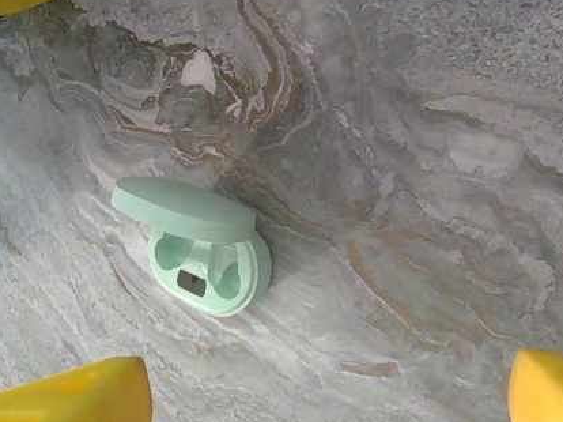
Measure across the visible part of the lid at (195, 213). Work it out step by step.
Real size ≈ 5.4 cm
Endpoints: (114, 188), (252, 232)
Apparent size = √((252 - 114)² + (232 - 188)²) = 145 px
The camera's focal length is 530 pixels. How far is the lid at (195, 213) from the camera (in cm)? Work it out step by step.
Distance = focal length × real size / apparent size = 530 × 5.4 / 145 = 19.7 cm
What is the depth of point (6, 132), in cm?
31.3
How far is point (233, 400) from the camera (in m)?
0.236
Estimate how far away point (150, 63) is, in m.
0.259
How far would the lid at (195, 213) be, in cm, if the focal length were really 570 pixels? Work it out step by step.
Distance = focal length × real size / apparent size = 570 × 5.4 / 145 = 21.2 cm
